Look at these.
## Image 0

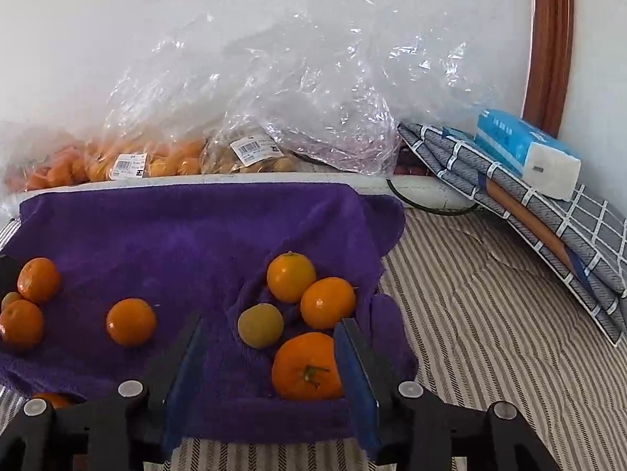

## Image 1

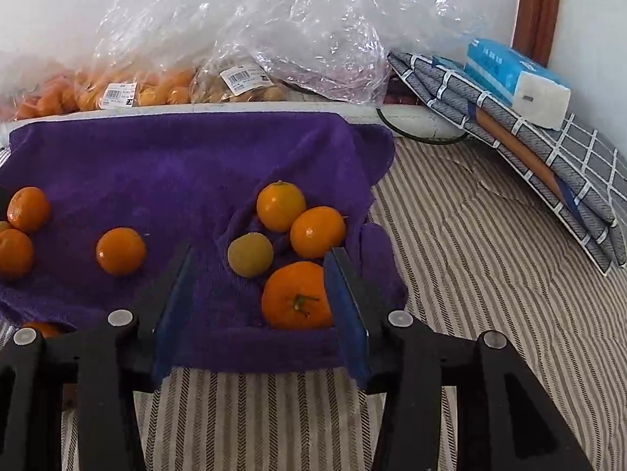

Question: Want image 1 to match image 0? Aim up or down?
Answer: up

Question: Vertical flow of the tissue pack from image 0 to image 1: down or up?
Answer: up

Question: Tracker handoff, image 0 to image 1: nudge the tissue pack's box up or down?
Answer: up

